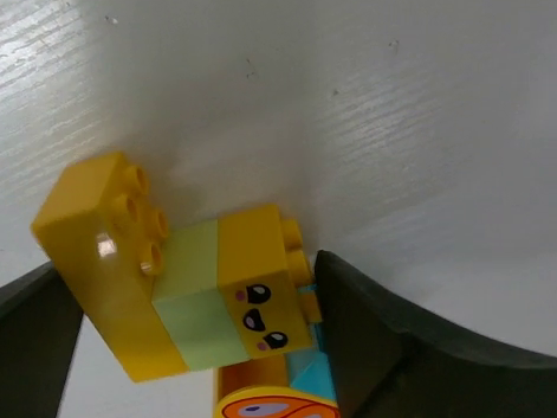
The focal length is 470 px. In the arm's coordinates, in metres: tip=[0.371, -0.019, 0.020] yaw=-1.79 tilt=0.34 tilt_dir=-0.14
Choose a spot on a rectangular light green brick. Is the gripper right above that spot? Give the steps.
Rectangular light green brick: at (188, 302)
Going straight down, the gripper lands at: (200, 261)
Error right in the picture ≈ -0.001 m
Error up in the picture ≈ 0.009 m (measured parallel to the ground, though from here the point appears below the landing spot)
Picture right, in the arm's axes = (cos(yaw), sin(yaw)) = (cos(-1.79), sin(-1.79)) = (-0.217, -0.976)
Picture up, in the arm's axes = (-sin(yaw), cos(yaw)) = (0.976, -0.217)
Move = error right × picture right + error up × picture up = -0.001 × (-0.217, -0.976) + 0.009 × (0.976, -0.217) = (0.009, -0.001) m
Goal = tip + move = (0.371, -0.019) + (0.009, -0.001) = (0.380, -0.020) m
Distance to move = √(0.009² + (-0.001)²) = 0.009 m
Lined up (within 0.02 m)? 0.009 < 0.02, so yes
